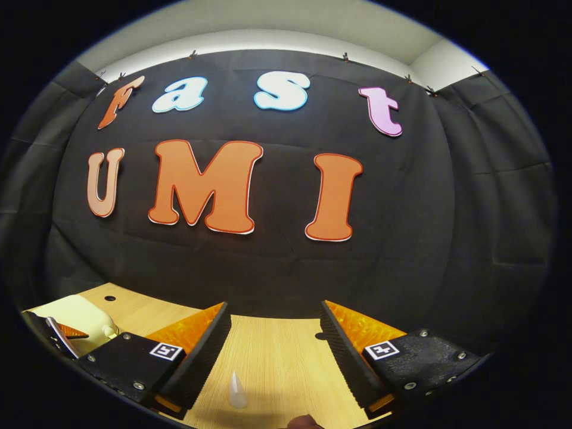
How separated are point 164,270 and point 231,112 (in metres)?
0.65

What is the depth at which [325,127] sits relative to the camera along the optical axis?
547 millimetres

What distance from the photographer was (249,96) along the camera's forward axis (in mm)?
533

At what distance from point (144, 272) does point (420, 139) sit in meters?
1.20

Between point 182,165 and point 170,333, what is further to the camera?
point 182,165

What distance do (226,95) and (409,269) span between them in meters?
0.99

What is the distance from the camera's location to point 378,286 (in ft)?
1.99

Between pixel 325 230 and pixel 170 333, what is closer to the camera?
pixel 170 333

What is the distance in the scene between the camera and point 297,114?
54.0cm

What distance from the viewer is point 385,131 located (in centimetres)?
55.1

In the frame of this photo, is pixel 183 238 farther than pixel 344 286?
No

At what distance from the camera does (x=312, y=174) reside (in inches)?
21.71

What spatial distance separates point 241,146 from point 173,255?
45.2cm

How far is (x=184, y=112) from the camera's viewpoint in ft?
1.69

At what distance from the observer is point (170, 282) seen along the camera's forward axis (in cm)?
54.6

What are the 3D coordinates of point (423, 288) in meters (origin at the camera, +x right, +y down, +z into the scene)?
(0.600, 0.348, 0.606)

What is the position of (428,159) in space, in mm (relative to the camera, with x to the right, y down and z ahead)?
(551, -239, 553)
